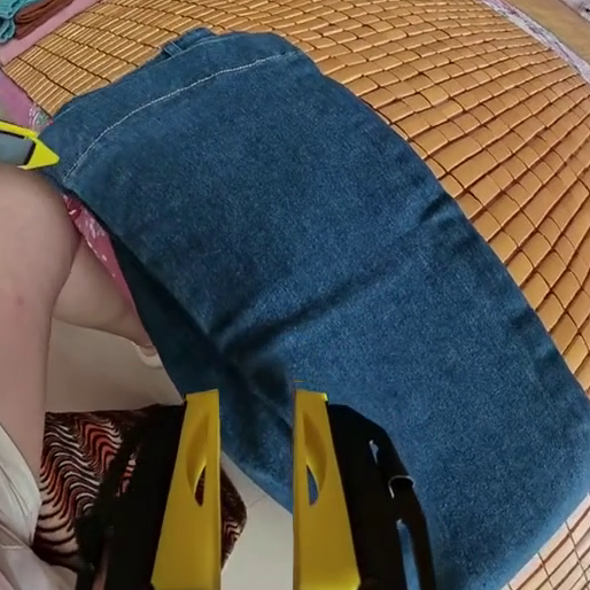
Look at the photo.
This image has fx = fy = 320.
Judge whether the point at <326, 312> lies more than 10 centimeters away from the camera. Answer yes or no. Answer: yes
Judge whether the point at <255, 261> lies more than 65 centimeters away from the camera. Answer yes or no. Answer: no
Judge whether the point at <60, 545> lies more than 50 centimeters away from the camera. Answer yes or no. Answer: no
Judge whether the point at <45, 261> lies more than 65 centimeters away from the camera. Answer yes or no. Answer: no
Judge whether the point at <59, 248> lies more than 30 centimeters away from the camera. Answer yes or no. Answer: yes
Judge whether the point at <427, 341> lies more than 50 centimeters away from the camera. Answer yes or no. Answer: no
